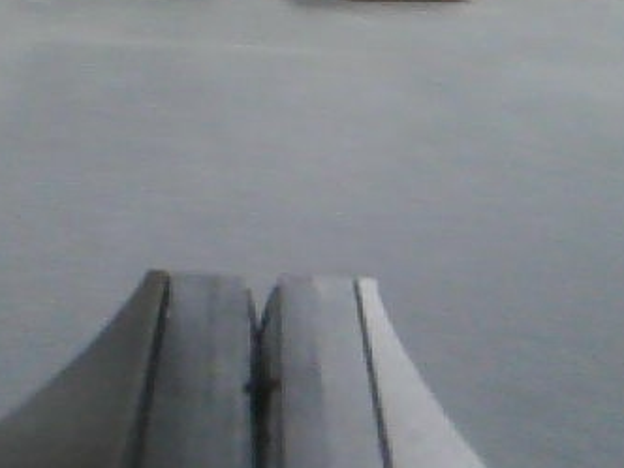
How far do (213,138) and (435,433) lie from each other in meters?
0.42

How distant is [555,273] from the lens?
1.369 feet

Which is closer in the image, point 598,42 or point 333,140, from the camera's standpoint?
point 333,140

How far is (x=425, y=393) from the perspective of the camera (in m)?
0.10

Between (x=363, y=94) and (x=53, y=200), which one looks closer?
(x=53, y=200)

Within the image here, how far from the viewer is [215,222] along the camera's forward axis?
1.398 ft

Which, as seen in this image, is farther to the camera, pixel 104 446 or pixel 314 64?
pixel 314 64

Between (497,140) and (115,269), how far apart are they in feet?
0.83

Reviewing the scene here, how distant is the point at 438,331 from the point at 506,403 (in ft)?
0.14

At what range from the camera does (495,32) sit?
734 mm

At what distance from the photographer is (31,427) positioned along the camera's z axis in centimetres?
8.7

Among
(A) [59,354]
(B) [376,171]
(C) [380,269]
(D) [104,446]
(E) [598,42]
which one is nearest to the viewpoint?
(D) [104,446]

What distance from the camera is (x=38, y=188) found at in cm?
43.6

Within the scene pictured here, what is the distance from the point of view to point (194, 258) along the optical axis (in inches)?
15.64

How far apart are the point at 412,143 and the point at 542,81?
0.518 ft

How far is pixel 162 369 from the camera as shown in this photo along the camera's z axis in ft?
0.33

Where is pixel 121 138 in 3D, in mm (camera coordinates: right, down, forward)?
(-103, -51, 495)

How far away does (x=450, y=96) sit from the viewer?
597mm

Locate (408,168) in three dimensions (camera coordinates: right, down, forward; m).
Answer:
(0.051, -0.035, 0.496)

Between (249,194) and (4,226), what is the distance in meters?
0.12

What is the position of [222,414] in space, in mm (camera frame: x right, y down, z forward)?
(-9, 18, 94)

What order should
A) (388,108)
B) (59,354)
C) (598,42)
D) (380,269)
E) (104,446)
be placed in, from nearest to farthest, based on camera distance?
(104,446), (59,354), (380,269), (388,108), (598,42)
